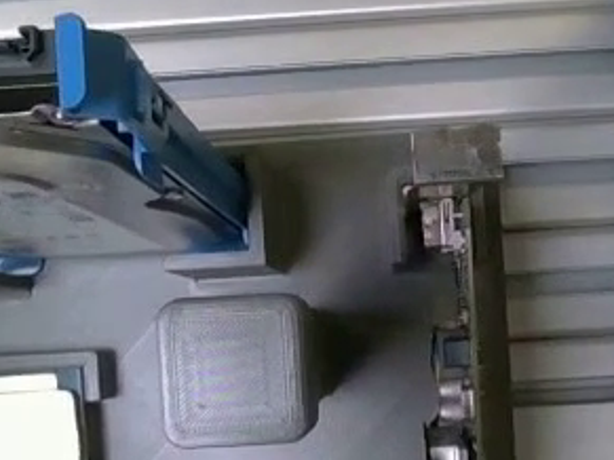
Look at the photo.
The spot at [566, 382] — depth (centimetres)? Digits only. 28.8
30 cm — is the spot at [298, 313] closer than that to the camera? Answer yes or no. yes
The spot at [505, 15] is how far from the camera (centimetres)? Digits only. 30.7
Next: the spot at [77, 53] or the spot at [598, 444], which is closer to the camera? spot at [77, 53]
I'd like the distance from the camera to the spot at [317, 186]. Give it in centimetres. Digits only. 30.1
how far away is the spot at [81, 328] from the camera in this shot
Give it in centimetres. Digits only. 30.6
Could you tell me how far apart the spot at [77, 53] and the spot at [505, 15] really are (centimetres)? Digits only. 19.9
